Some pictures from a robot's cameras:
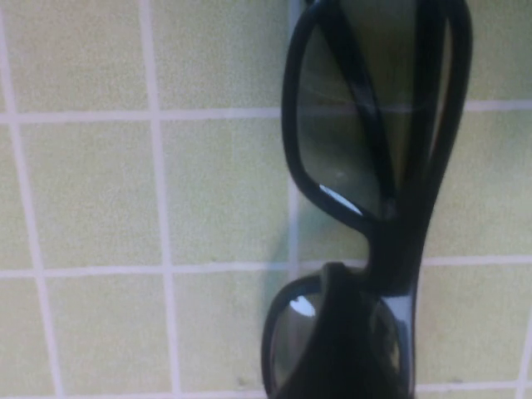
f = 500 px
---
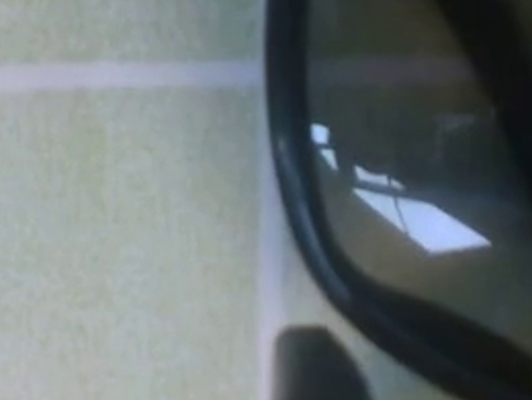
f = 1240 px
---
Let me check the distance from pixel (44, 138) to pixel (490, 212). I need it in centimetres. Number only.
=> 5.2
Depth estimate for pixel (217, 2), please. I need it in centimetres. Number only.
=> 14.1
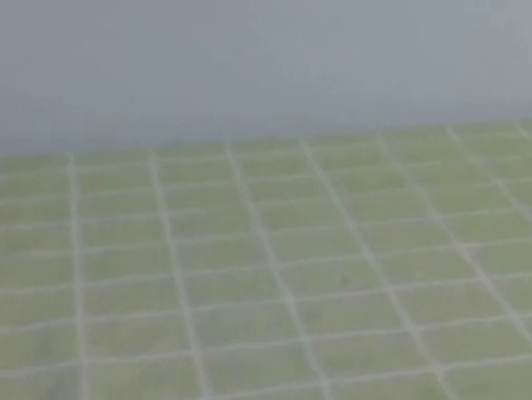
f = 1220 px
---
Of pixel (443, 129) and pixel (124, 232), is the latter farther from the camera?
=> no
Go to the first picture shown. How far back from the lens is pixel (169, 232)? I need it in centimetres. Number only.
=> 16.8
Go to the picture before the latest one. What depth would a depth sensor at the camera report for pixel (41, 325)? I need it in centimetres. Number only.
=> 15.2
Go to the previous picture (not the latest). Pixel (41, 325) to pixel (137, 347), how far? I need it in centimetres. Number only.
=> 1.2
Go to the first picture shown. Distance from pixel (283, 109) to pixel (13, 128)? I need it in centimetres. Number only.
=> 8.4
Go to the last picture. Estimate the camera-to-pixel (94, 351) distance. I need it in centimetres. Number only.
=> 52.2
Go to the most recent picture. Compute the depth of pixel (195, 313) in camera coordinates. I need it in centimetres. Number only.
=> 55.1
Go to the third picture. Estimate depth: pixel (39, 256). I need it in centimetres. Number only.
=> 61.2
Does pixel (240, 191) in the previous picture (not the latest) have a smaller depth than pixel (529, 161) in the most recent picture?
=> yes
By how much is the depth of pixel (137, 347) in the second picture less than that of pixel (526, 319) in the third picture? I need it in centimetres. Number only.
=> 37.8
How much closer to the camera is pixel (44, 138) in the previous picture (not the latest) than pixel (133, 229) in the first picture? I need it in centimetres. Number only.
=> 2.2
